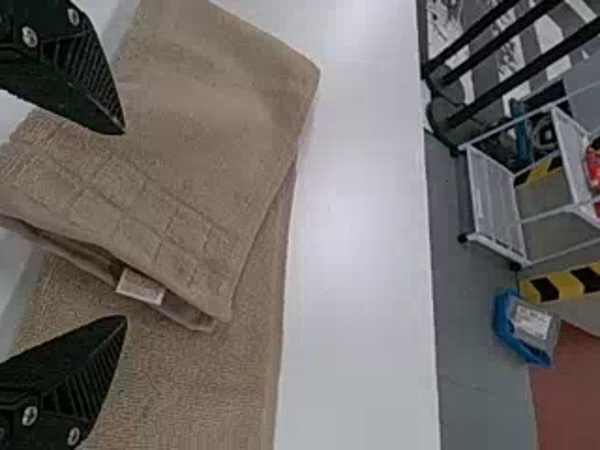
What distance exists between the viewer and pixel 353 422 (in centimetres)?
31.9

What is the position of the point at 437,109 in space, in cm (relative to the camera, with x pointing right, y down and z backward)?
(73.2, -61.6, -220.1)

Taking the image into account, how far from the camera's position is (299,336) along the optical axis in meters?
0.32

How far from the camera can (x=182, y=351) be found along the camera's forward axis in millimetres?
259

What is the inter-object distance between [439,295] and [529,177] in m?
1.00

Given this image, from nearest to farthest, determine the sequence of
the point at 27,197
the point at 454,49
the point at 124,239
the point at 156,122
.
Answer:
1. the point at 27,197
2. the point at 124,239
3. the point at 156,122
4. the point at 454,49

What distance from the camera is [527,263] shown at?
2011mm

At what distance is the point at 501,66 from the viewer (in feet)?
9.62

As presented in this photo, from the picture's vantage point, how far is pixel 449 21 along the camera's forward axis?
284.6 centimetres

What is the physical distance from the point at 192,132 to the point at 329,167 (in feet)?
0.48

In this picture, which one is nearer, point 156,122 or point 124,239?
point 124,239

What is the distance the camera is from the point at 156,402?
24.0 cm

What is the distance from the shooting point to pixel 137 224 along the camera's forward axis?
10.33 inches

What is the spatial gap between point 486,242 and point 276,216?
5.930 ft

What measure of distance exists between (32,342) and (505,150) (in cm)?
268.6

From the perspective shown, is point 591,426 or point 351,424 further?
point 591,426

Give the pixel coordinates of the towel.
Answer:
(188,94)

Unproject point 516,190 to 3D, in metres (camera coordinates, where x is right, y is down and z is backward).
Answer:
(1.175, -0.189, -2.261)
